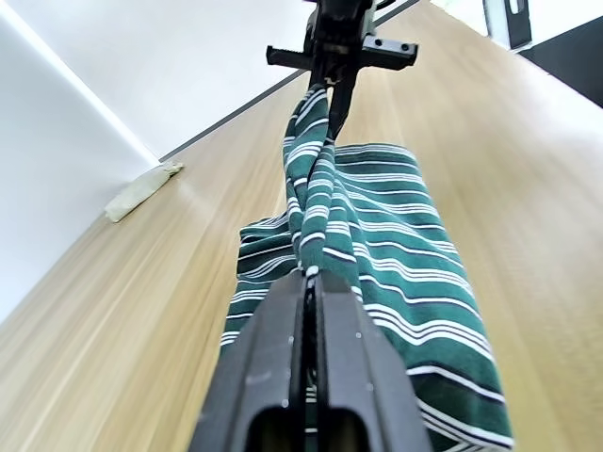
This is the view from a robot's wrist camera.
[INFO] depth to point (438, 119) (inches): 12.8
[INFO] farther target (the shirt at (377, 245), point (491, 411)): shirt at (377, 245)
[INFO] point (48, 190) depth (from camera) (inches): 28.0
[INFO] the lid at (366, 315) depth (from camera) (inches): Can't see any lid
